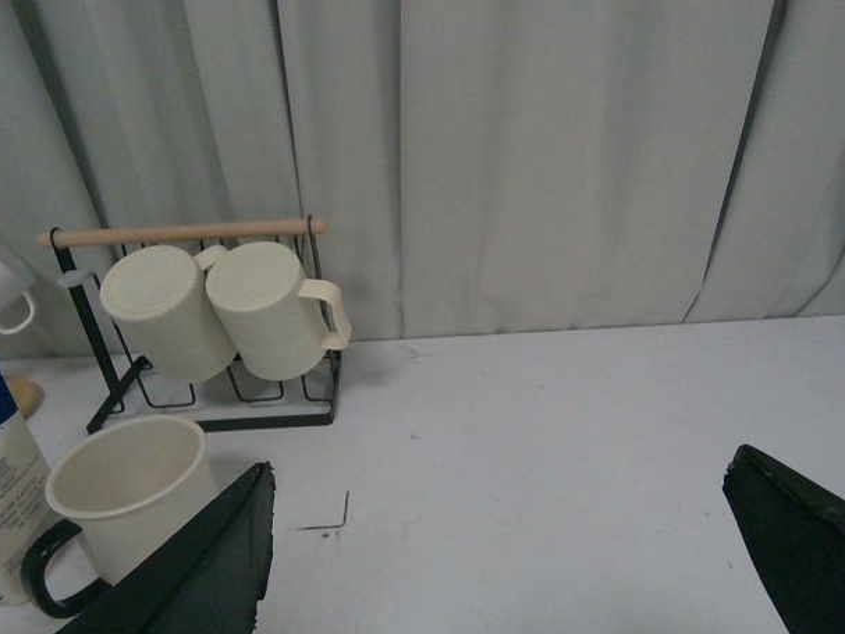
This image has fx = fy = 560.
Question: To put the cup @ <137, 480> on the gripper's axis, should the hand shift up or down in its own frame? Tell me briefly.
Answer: Go down.

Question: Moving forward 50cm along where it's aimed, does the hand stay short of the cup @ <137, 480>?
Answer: no

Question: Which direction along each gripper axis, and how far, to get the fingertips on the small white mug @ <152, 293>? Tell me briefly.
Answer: You'd move 21.6cm to the left, 10.4cm down and 29.3cm forward.

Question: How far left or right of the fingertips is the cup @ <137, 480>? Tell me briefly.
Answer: Approximately 21.9cm to the left.

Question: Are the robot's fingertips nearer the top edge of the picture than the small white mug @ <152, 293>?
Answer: No.

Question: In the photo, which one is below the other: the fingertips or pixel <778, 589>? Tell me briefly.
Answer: In the photo, pixel <778, 589> is below the fingertips.

